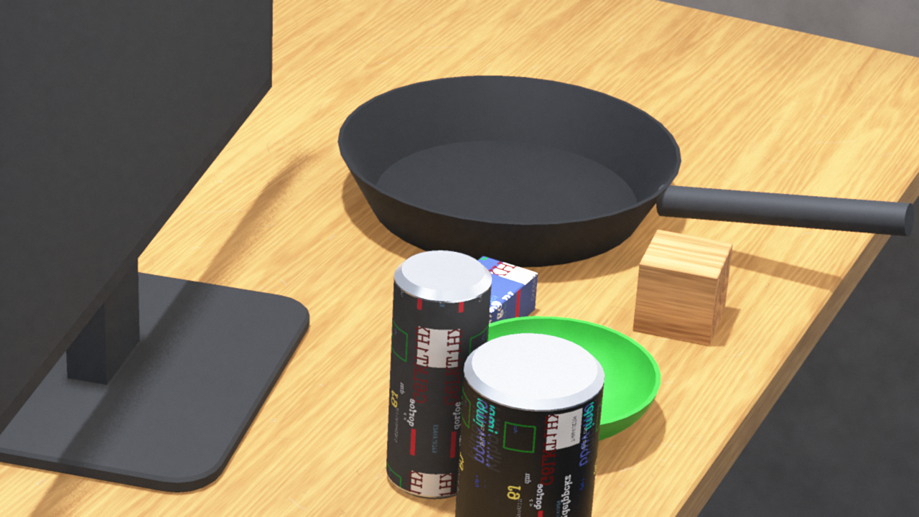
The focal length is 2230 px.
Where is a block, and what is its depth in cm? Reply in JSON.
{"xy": [682, 287], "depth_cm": 139.8}
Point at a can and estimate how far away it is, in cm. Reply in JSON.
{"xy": [432, 366], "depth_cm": 120.2}
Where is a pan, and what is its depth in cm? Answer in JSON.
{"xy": [548, 173], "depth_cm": 161.0}
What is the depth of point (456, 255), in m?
1.219
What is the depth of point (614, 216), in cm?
147.2
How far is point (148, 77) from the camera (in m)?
1.276
